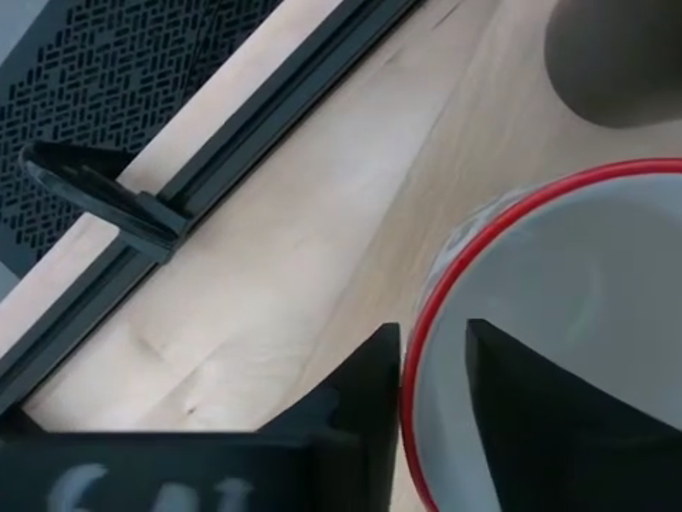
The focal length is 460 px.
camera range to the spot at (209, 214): 23.8 cm
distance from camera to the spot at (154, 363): 25.6 cm
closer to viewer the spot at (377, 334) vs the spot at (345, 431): the spot at (345, 431)
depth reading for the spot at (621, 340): 12.7 cm
